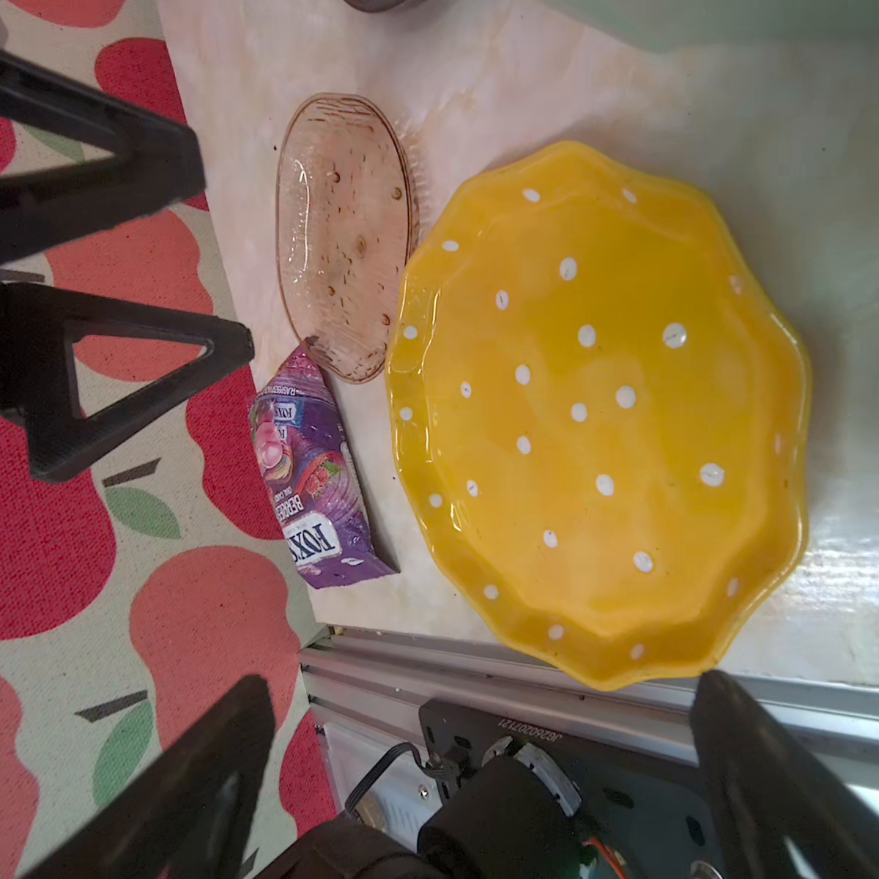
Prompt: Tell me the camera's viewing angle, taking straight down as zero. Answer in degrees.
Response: 51

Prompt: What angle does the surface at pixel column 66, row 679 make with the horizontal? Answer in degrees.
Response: 88

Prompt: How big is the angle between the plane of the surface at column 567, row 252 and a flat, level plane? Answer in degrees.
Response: 1

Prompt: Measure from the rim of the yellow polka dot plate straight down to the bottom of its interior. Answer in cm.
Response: 1.7

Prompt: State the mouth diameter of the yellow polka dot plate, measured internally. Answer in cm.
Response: 18.6

